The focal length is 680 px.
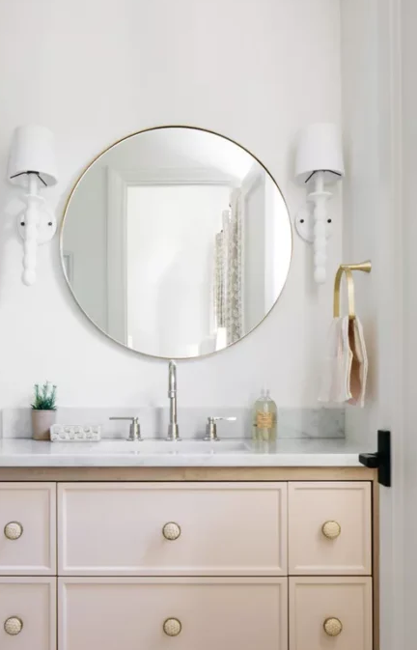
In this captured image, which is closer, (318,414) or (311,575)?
(311,575)

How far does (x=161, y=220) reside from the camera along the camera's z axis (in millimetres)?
2244

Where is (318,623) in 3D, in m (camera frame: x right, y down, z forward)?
(0.27, 0.74, 1.65)

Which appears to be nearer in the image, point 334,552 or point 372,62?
point 334,552

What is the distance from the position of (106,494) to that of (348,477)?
0.61 m

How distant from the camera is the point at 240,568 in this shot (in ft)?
5.40

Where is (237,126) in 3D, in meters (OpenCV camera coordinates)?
(0.09, -0.65, 2.31)

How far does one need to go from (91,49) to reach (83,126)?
0.25m

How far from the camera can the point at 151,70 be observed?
2.31m

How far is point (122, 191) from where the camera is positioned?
7.39 feet

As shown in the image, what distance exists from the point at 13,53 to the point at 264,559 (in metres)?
1.78

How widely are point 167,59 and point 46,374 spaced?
110 centimetres

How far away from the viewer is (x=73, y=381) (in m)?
2.20

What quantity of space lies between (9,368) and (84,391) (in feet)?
0.84

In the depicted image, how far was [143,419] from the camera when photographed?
2179 millimetres

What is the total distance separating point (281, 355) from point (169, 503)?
2.50 feet

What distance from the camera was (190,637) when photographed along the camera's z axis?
1.62 meters

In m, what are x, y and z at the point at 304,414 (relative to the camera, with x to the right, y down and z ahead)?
(0.31, 0.29, 2.21)

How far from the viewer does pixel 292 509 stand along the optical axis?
1673 mm

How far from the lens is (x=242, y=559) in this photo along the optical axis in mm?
1652
